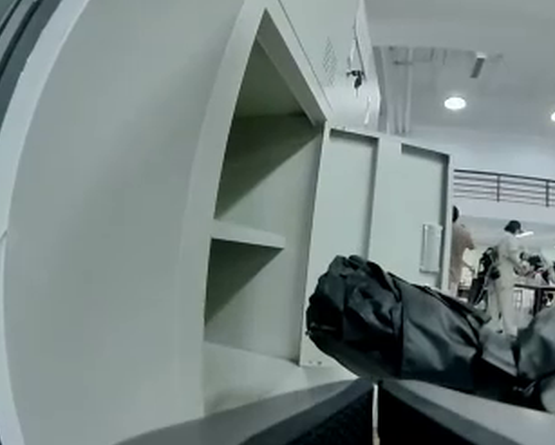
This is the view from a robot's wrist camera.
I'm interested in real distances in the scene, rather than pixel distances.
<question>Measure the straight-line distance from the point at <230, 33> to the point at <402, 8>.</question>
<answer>Straight line: 207.9 cm.</answer>
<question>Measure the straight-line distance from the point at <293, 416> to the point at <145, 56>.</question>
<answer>Straight line: 30.2 cm.</answer>
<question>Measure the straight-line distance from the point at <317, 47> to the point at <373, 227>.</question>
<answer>Straight line: 29.8 cm.</answer>
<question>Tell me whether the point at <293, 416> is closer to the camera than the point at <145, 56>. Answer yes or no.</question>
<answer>yes</answer>
